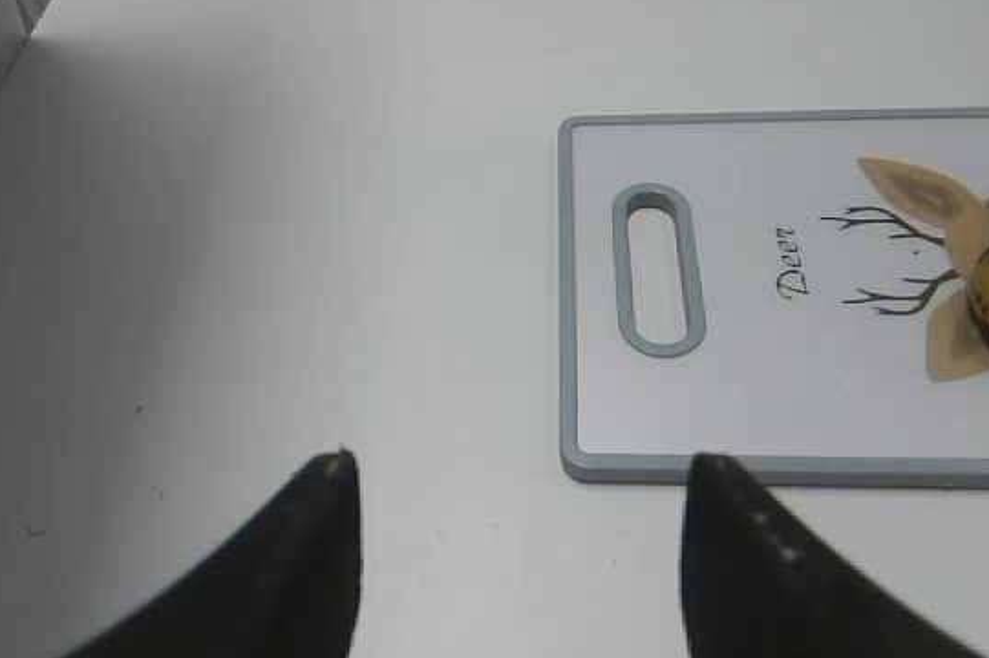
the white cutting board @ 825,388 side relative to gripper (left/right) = right
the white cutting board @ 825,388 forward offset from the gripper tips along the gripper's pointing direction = 254 mm
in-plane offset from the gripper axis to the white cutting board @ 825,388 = 136 mm to the right, 110 mm down
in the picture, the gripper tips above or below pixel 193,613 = above
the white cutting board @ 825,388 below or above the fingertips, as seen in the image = above
